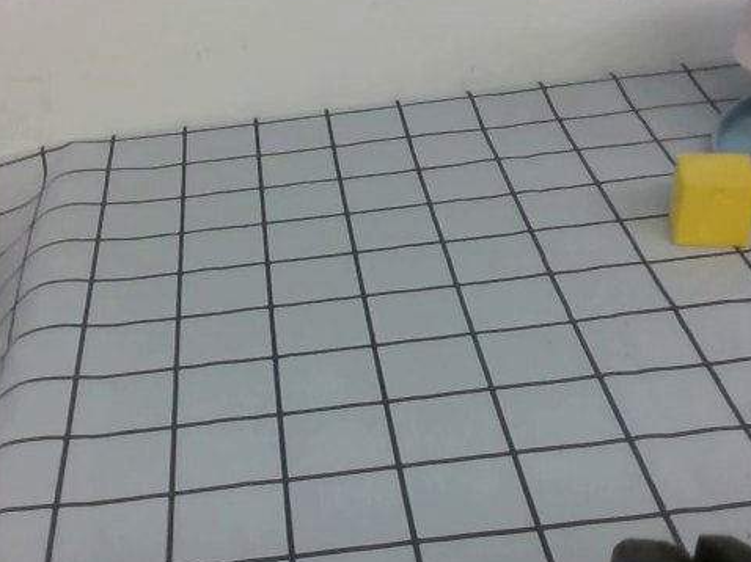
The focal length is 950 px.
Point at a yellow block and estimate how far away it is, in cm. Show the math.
Location: (715, 190)
Edges: (715, 154), (715, 244)
Size in pixels = 244 - 154 = 90 px
Actual size ≈ 4.9 cm
Depth = focal length * actual size / size in pixels = 950 * 4.9 / 90 = 51.7 cm
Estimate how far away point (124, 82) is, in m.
0.68
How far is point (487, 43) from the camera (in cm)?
69.0
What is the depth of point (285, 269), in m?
0.55
